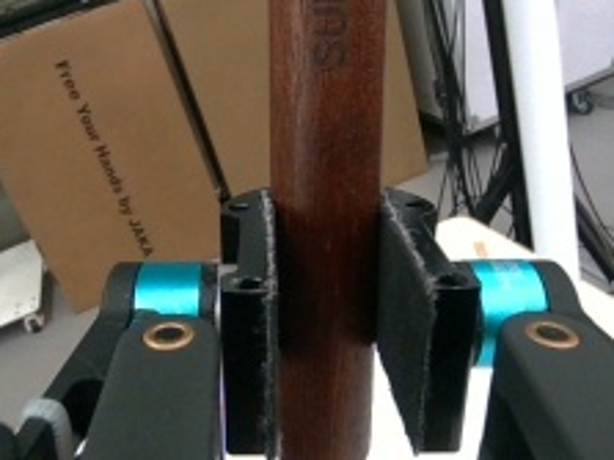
**Which is nearer to us in this shot, the spot at pixel 177,89 or the spot at pixel 472,141?**
spot at pixel 177,89

**Give the depth of the spot at pixel 111,254 relative to the camera. Answer in metres. Number only.**
2.02

**Estimate depth: the spot at pixel 240,378. Answer in metres. Number only.**
0.08

**Where along the depth axis is the spot at pixel 174,166, counting from the camera, in metres? Number only.**
1.98

**Where along the depth axis is the spot at pixel 491,147, counting from the camera, in metres? Number only.**
2.19

**Could you estimate how far the spot at pixel 585,191 is from the camera, in metres? Number only.**
1.88

**Can you measure the spot at pixel 177,89 to the spot at pixel 174,166, in metres? Number only.**
0.26

**What's the straight distance from the spot at pixel 472,141 over to the spot at pixel 111,254, in metres? Number only.**
1.36

